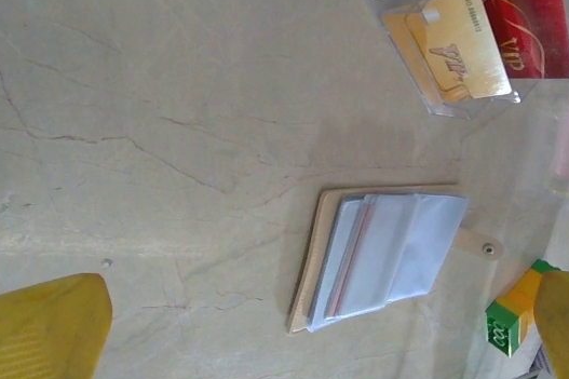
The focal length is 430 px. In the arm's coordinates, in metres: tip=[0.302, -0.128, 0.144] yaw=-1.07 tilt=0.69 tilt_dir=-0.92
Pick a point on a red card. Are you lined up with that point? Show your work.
Red card: pixel (524, 4)
Spot straight below the gripper: (136, 139)
Error right in the image ≈ 0.193 m
Error up in the image ≈ 0.051 m
Image right, in the arm's axes = (cos(yaw), sin(yaw)) = (cos(-1.07), sin(-1.07)) = (0.480, -0.877)
Image up, in the arm's axes = (-sin(yaw), cos(yaw)) = (0.877, 0.480)
Move = error right × image right + error up × image up = 0.193 × (0.480, -0.877) + 0.051 × (0.877, 0.480) = (0.137, -0.145) m
Goal = tip + move = (0.302, -0.128) + (0.137, -0.145) = (0.439, -0.273) m
Length of the move = √(0.137² + (-0.145)²) = 0.199 m
Lined up (within 0.02 m)? 0.199 ≥ 0.02, so no
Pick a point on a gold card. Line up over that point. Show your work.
Gold card: pixel (451, 30)
Spot straight below the gripper: (136, 139)
Error right in the image ≈ 0.167 m
Error up in the image ≈ 0.037 m
Image right, in the arm's axes = (cos(yaw), sin(yaw)) = (cos(-1.07), sin(-1.07)) = (0.480, -0.877)
Image up, in the arm's axes = (-sin(yaw), cos(yaw)) = (0.877, 0.480)
Move = error right × image right + error up × image up = 0.167 × (0.480, -0.877) + 0.037 × (0.877, 0.480) = (0.113, -0.129) m
Goal = tip + move = (0.302, -0.128) + (0.113, -0.129) = (0.415, -0.257) m
Length of the move = √(0.113² + (-0.129)²) = 0.171 m
Already lined up (within 0.02 m)? 0.171 ≥ 0.02, so no
